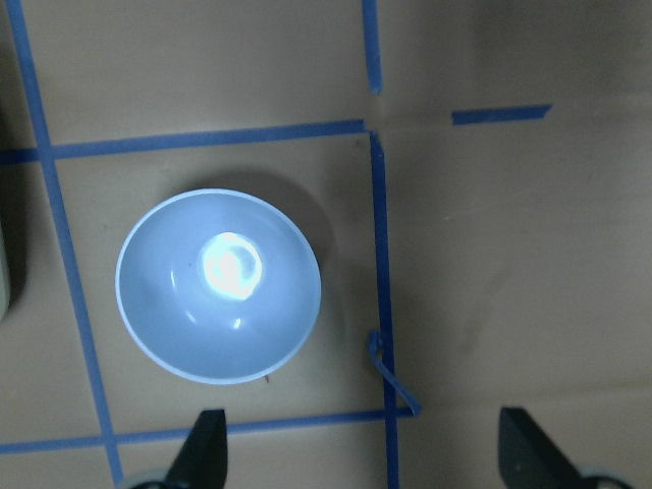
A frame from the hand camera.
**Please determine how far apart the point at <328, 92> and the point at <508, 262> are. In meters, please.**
0.192

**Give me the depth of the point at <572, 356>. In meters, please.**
0.397

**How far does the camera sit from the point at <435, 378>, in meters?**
0.397

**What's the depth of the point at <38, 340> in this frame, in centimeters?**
37.3

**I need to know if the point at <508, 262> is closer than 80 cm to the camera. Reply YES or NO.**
YES

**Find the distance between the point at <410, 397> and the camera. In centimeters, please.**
39.9

